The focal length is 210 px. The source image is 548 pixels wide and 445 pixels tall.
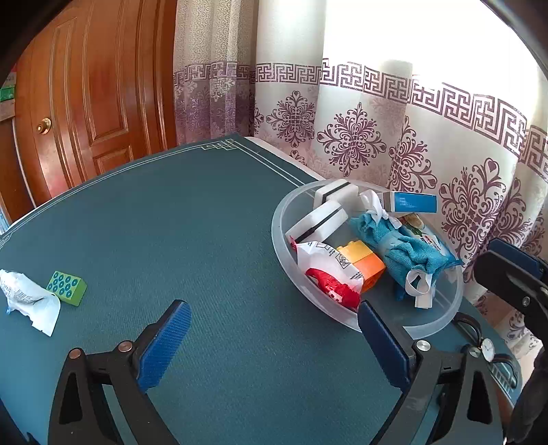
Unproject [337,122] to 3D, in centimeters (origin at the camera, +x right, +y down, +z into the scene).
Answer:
(10.1, -19.7, 29.9)

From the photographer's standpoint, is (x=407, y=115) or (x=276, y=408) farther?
(x=407, y=115)

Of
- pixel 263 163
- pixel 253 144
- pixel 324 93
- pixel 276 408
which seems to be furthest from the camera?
pixel 253 144

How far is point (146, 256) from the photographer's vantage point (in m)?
0.200

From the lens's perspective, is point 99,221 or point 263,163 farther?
point 263,163

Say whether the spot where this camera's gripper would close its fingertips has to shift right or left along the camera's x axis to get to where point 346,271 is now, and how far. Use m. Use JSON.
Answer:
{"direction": "right", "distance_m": 0.050}

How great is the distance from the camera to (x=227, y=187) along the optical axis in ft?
1.014

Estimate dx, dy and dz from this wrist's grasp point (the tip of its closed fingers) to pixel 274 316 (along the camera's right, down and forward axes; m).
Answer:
(-0.001, 0.028, 0.038)

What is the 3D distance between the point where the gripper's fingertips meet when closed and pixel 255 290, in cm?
5.9

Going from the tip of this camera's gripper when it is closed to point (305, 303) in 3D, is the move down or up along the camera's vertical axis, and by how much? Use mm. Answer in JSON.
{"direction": "down", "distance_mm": 20}

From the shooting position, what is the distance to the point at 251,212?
0.266 metres

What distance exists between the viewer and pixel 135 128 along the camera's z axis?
668 millimetres

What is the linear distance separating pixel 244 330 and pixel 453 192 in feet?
0.941

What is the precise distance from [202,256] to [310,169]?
0.269 metres

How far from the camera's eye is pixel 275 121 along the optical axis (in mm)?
444

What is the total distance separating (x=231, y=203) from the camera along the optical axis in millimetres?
278

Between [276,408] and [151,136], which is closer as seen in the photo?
[276,408]

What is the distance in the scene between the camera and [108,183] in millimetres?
311

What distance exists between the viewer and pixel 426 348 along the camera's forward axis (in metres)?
0.062

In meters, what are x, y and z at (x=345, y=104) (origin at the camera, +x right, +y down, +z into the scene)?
(0.111, -0.221, 0.275)

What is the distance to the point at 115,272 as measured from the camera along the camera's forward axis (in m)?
0.180

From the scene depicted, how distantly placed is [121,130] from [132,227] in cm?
76.8

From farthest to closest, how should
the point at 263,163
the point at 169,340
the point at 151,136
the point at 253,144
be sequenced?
the point at 151,136 > the point at 253,144 > the point at 263,163 > the point at 169,340

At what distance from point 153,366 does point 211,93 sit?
574 mm

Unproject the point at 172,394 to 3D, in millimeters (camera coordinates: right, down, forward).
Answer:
(-76, 112, 111)

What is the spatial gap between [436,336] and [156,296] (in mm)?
278

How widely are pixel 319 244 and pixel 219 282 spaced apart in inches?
3.87
